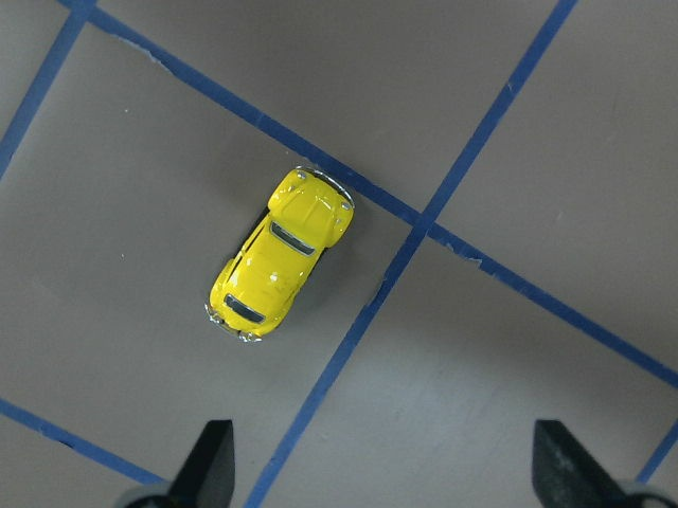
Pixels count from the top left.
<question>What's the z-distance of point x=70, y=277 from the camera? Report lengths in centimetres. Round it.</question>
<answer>Depth: 29 cm.</answer>
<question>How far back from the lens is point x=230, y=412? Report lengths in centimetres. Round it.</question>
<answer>I'd estimate 32 cm.</answer>
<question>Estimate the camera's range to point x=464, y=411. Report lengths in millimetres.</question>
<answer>Around 328 mm.</answer>
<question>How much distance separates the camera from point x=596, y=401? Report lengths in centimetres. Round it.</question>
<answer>It's about 33 cm away.</answer>
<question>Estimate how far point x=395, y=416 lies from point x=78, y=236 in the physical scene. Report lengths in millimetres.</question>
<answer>Roughly 228 mm.</answer>
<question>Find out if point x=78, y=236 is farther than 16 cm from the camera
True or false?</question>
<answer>true</answer>
